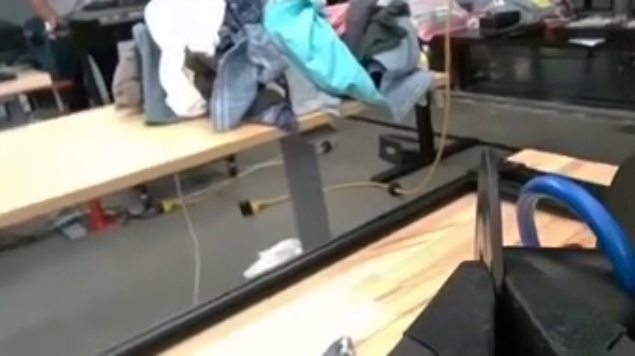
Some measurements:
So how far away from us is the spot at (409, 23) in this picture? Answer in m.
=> Roughly 1.60m.
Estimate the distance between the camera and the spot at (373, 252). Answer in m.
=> It's about 0.73m away.
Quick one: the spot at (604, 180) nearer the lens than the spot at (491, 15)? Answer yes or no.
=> yes
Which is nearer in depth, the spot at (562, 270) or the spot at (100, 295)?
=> The spot at (562, 270) is the nearer one.
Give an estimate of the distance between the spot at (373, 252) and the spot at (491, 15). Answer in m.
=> The distance is about 1.81m.
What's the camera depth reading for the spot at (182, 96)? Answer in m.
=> Estimated at 1.55m.
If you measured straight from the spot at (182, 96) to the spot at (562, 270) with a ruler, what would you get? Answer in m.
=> approx 1.49m
